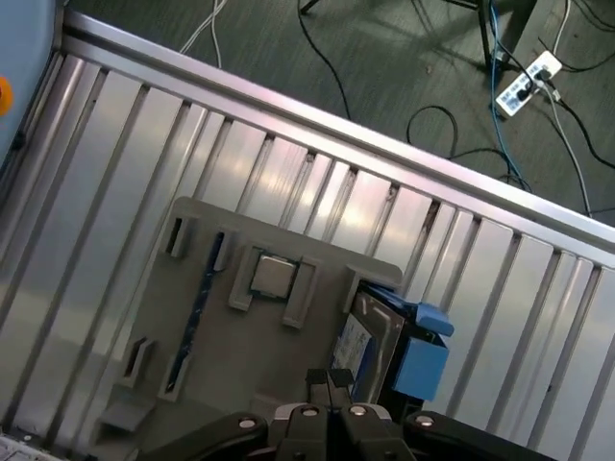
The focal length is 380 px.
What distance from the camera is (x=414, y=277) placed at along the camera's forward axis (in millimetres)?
339

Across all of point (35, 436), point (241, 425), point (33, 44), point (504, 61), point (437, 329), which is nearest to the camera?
point (241, 425)

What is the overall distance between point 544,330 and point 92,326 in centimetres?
40.3

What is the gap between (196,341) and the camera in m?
0.323

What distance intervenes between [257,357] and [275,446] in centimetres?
22.7

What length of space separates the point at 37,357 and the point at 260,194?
243 mm

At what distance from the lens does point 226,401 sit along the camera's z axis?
0.323m

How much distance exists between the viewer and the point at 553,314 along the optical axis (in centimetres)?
34.2

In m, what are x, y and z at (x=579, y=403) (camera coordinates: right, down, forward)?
(0.248, 0.153, 0.340)

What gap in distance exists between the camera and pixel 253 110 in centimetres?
33.8

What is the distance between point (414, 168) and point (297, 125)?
114 mm

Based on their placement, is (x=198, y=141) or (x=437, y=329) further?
(x=198, y=141)

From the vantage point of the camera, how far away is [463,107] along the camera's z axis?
1.194 m

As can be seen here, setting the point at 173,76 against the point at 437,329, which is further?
the point at 173,76

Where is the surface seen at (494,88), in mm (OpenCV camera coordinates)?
(594, -458, 1186)

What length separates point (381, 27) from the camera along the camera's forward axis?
1192 mm

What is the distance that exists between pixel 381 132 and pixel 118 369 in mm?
1056

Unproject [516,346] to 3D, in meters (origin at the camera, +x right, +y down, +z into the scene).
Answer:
(0.190, 0.100, 0.340)

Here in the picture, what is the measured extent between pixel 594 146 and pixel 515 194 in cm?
116.1

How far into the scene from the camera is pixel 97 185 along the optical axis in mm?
334

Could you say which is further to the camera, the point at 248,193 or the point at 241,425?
the point at 248,193

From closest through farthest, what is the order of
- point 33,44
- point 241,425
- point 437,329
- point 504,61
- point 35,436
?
point 241,425
point 437,329
point 33,44
point 35,436
point 504,61

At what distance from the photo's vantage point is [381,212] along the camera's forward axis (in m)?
0.342
